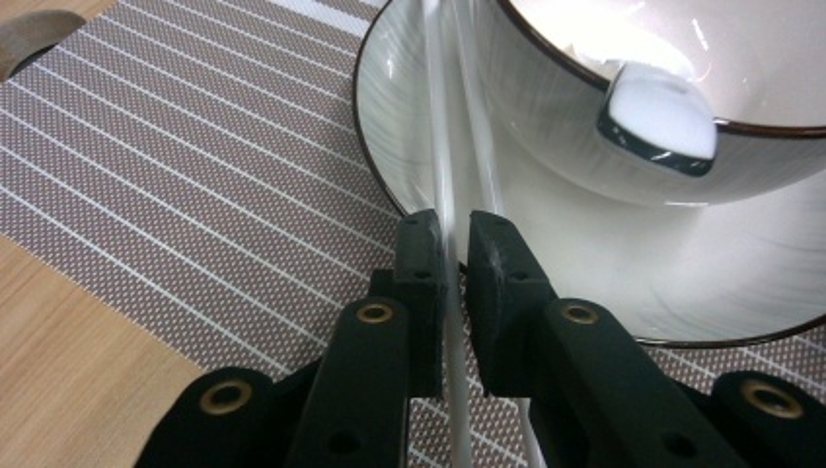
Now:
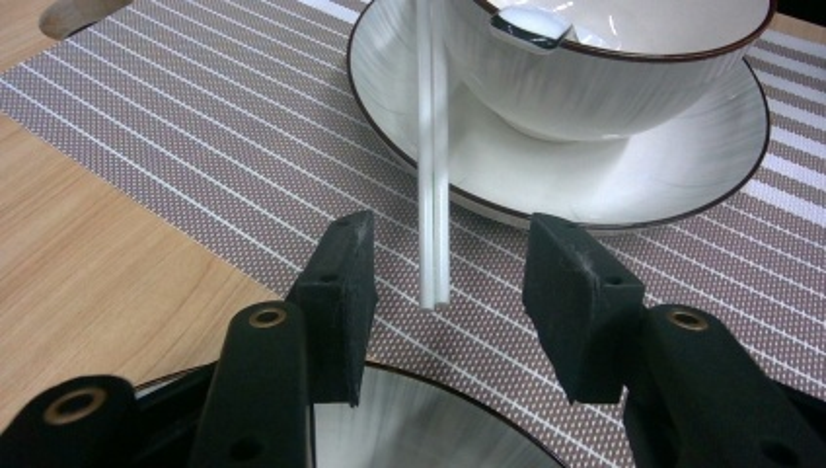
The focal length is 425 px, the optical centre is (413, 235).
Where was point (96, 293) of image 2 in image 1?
[63, 439]
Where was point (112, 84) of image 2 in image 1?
[67, 139]
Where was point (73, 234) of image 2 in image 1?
[30, 356]
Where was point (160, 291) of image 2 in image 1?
[144, 431]
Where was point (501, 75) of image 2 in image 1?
[572, 142]
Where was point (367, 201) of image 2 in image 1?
hidden
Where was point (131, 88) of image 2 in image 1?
[91, 143]
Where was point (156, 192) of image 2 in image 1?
[130, 287]
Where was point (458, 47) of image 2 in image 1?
[506, 97]
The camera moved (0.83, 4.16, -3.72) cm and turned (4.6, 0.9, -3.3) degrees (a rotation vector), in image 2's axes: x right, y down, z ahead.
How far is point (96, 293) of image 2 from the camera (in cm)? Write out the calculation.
Match in image 1: (63, 439)
Lens distortion: small
Corrected for the turn = (63, 439) rotated by (-4.6, -0.9, 3.3) degrees = (24, 464)
Parallax in y = 464 - 293 = 171 px
Pixels from centre = 464 - 235 = 229 px
Depth = (focal length * move down - pixels from centre * move ahead) / parallax = (425 * 4.16 - 229 * (-3.72)) / 171 = (1768 - (-851.88)) / 171 = 2619.88 / 171 = 15.3 cm
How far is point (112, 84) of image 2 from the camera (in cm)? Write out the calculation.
Match in image 1: (67, 139)
Lens distortion: small
Corrected for the turn = (67, 139) rotated by (-4.6, -0.9, 3.3) degrees = (67, 154)
Parallax in y = 154 - 84 = 70 px
Pixels from centre = 154 - 235 = -81 px
Depth = (focal length * move down - pixels from centre * move ahead) / parallax = (425 * 4.16 - (-81) * (-3.72)) / 70 = (1768 - 301.32) / 70 = 1466.68 / 70 = 21.0 cm
